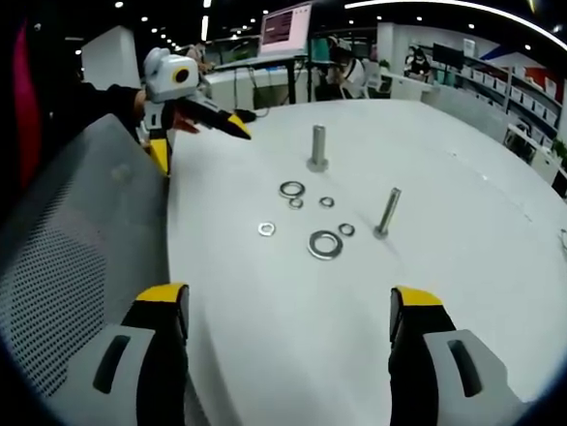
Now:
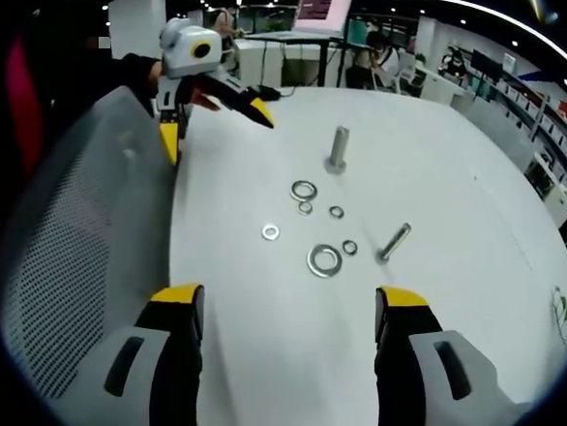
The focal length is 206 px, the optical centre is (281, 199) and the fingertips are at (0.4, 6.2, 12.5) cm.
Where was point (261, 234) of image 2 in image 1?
[257, 232]
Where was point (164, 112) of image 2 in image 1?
[153, 131]
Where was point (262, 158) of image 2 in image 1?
[247, 167]
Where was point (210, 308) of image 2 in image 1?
[199, 307]
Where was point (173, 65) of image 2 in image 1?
[157, 90]
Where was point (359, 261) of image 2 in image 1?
[359, 240]
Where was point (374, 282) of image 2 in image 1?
[378, 257]
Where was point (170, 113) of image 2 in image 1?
[158, 131]
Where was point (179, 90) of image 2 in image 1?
[163, 113]
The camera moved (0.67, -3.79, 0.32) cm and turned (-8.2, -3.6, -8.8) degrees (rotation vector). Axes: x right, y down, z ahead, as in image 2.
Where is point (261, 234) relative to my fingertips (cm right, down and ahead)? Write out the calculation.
In image 1: (257, 232)
Lens distortion: small
Without the rotation = (257, 232) rotated by (8.2, 3.6, 8.8) degrees = (268, 199)
Shift in y = 199 - 234 = -35 px
Pixels from centre = 199 - 199 = 0 px
Depth = (focal length · move down - pixels from centre · move ahead) / shift = (206 · (-3.79) - 0 · 0.32) / (-35) = (-780.74 - 0) / (-35) = -780.74 / (-35) = 22.3 cm
Right of the camera = (x - centre x) · depth / focal length = (261 - 281) · 22.3 / 206 = -2.2 cm
Down from the camera = (y - centre y) · depth / focal length = (234 - 199) · 22.3 / 206 = 3.8 cm
From the fingertips = (right, down, depth) - fingertips = (-2.2, 3.8, 22.3) - (0.4, 6.2, 12.5) = (-2.6, -2.4, 9.8) cm
Between the fingers? no
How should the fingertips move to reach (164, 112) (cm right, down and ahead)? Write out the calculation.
In image 1: (153, 131)
Lens distortion: too large to triangulate
Depth by eye ≈ 19.8 cm
Right of the camera ≈ -13.7 cm
Down from the camera ≈ -10.2 cm
From the fingertips = (right, down, depth) - fingertips = (-13.7, -10.2, 19.8) - (0.4, 6.2, 12.5) = (-14.1, -16.4, 7.3) cm
Between the fingers? no
